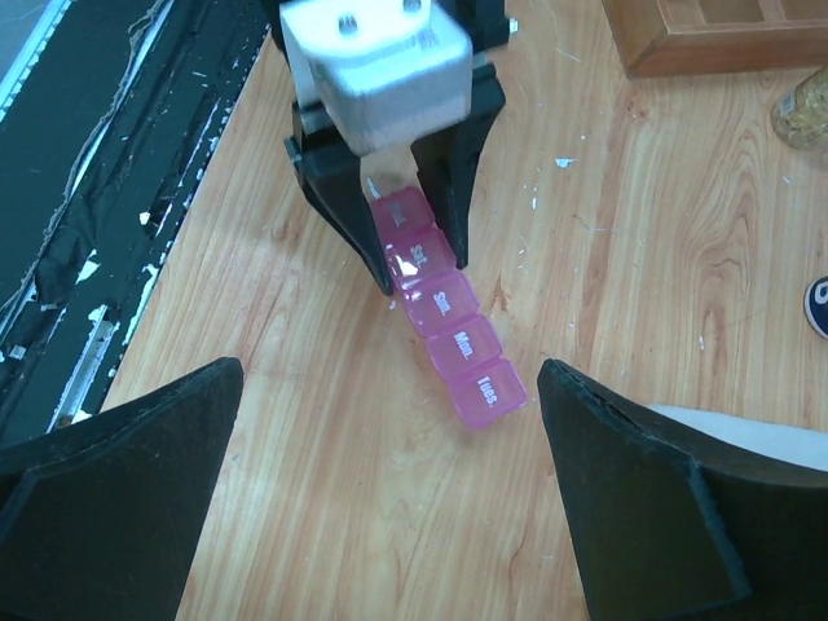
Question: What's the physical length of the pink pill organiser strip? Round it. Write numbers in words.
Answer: Six inches.

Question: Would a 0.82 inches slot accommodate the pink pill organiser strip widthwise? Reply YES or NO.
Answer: NO.

